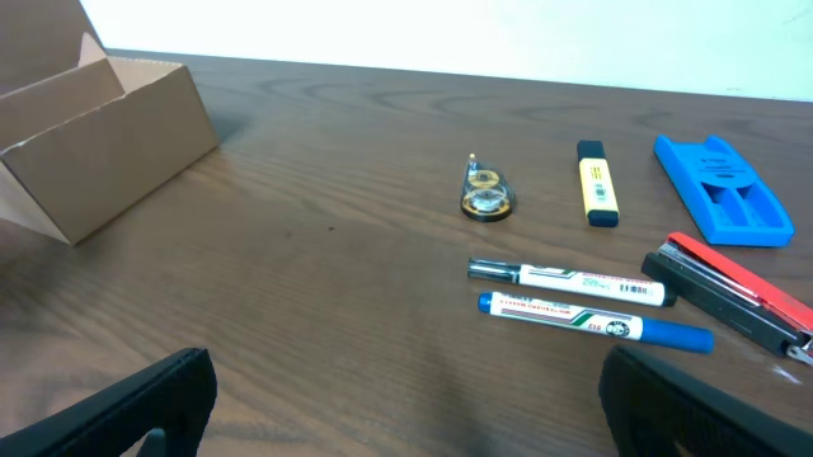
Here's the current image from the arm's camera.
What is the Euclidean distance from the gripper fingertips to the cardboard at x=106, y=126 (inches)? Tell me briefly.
Something like 16.3 inches.
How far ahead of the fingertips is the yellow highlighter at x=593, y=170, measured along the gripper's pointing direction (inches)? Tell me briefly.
11.6 inches or so.
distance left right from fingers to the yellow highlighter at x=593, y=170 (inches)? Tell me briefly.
6.8 inches right, approximately.
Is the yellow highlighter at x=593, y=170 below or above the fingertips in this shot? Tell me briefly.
The yellow highlighter at x=593, y=170 appears above the fingertips in the shot.
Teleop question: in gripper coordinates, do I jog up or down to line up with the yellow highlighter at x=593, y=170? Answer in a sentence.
Move down.
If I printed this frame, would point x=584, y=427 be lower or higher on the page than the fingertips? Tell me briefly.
In the frame, point x=584, y=427 appears lower than the fingertips.
